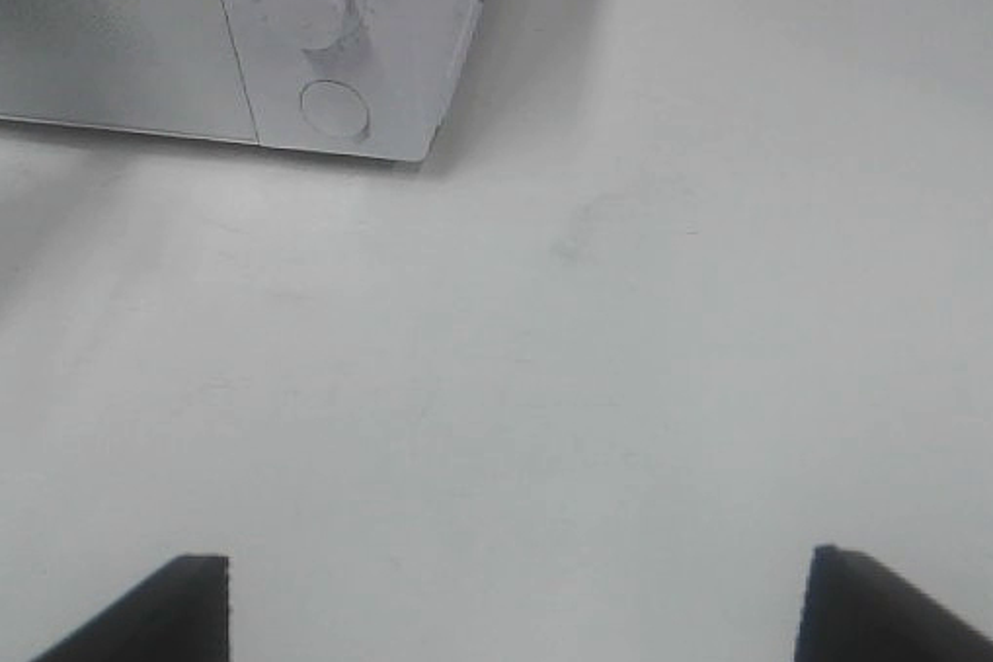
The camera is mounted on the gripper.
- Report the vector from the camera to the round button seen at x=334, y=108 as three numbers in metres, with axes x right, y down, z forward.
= (-0.093, -0.133, 0.501)
